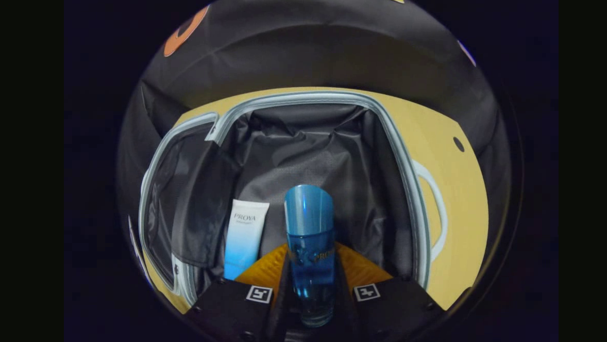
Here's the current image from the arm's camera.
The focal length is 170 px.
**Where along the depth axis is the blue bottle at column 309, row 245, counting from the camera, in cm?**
10 cm

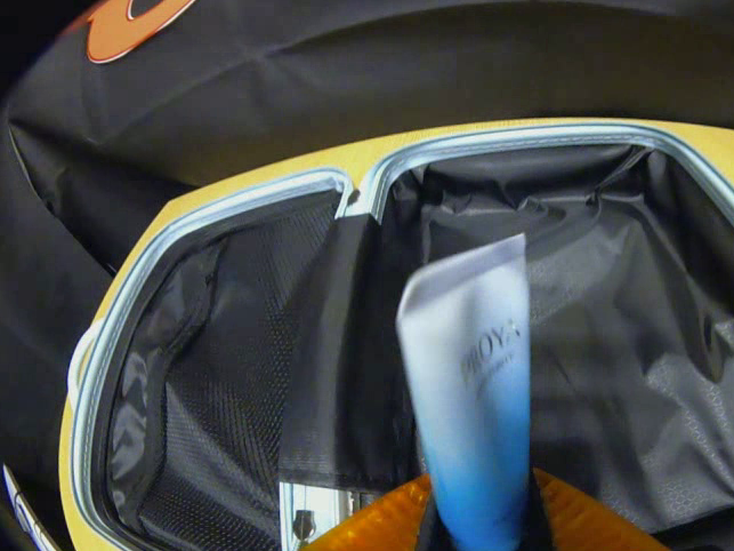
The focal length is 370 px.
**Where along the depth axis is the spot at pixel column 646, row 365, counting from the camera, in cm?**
14 cm

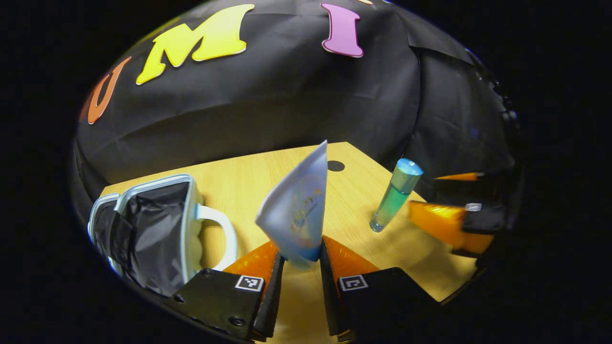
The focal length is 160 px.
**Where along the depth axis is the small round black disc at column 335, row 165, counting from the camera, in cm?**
41 cm

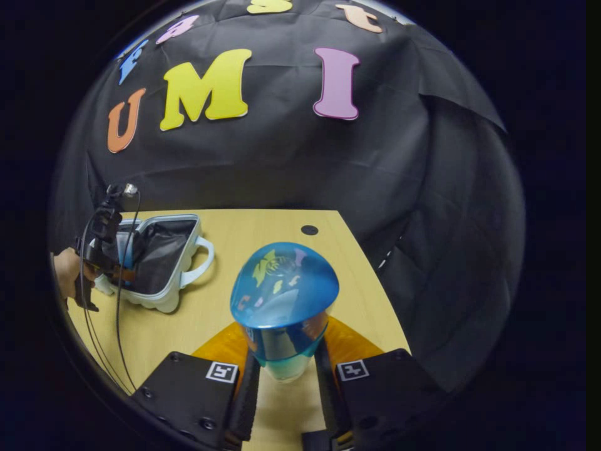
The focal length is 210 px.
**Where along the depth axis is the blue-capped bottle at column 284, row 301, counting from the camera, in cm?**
6 cm

